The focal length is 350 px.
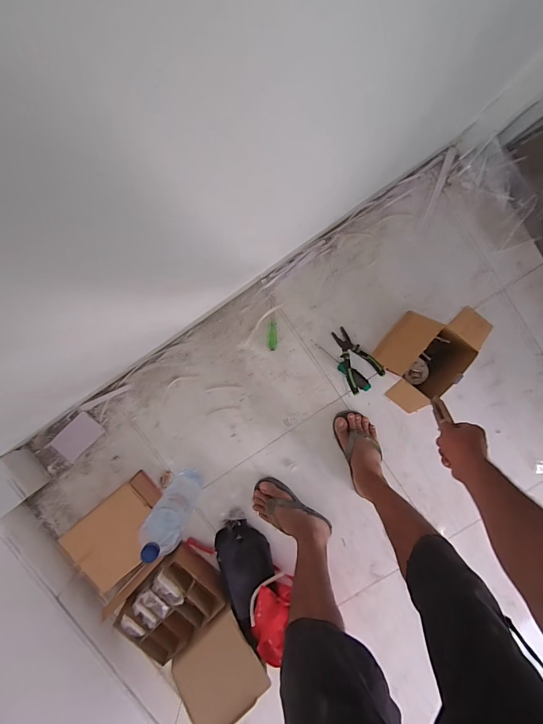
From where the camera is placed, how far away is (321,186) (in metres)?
0.789

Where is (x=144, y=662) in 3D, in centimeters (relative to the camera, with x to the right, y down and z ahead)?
(-36.6, 86.8, 102.4)

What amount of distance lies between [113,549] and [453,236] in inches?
48.29

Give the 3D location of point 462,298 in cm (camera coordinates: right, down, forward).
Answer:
(48.8, -16.2, 90.6)

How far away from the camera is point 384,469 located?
37.65 inches

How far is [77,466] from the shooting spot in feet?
3.182

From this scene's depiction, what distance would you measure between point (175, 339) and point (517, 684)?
0.873 metres

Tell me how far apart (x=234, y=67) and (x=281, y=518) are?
3.100 ft

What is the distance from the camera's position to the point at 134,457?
96.6 centimetres

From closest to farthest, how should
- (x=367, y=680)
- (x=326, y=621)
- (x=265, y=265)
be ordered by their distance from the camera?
(x=367, y=680), (x=326, y=621), (x=265, y=265)

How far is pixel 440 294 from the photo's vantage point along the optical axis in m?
0.909

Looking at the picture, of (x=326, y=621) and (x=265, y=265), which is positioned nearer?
(x=326, y=621)

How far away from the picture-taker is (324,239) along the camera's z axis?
2.832ft

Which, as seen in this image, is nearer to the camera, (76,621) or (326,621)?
(326,621)

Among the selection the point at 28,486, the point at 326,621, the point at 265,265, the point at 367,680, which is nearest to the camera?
the point at 367,680

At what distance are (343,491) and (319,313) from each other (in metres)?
0.481

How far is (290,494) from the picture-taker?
905 millimetres

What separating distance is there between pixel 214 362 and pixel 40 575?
70.8 centimetres

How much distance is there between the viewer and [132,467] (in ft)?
3.166

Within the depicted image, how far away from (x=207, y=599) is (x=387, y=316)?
2.898 ft

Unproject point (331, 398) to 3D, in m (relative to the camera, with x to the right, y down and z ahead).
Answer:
(0.159, 0.096, 0.940)

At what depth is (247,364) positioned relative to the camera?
944mm
